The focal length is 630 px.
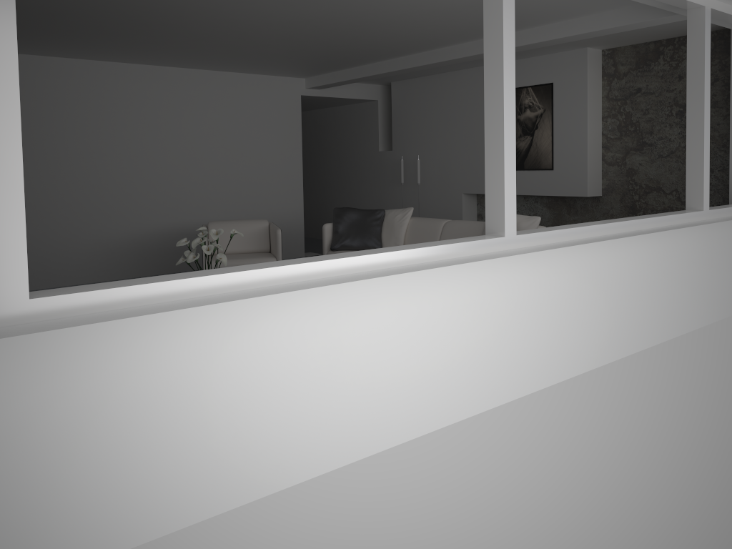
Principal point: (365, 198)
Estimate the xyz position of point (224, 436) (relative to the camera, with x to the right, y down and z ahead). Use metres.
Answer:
(-0.52, 0.86, 2.29)

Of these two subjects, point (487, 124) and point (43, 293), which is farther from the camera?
point (487, 124)

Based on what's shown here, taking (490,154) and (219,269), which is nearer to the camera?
(219,269)

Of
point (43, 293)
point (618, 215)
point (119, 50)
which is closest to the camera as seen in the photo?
point (43, 293)

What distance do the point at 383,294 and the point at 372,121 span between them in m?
7.23

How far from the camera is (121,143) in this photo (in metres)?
7.26

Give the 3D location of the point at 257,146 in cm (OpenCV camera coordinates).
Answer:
(-144, -70, 837)

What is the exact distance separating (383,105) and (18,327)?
843 centimetres

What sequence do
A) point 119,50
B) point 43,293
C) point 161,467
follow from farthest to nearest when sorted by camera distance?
1. point 119,50
2. point 161,467
3. point 43,293

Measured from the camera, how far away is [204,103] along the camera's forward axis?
7883mm

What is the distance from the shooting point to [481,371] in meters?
3.16

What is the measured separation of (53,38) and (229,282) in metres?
5.00

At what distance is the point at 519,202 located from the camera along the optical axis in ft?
26.2

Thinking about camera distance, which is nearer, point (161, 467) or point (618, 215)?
point (161, 467)

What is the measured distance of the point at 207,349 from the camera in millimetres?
2236

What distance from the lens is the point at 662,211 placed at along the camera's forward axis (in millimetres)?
6573

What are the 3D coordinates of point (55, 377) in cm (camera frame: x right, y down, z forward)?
(-95, 55, 193)

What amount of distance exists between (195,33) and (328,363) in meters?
4.12

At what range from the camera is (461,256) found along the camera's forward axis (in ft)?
8.47

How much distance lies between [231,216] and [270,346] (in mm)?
5940

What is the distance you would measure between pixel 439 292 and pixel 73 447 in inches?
64.7

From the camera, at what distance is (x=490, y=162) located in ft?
9.17

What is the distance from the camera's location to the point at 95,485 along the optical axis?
2.01 m
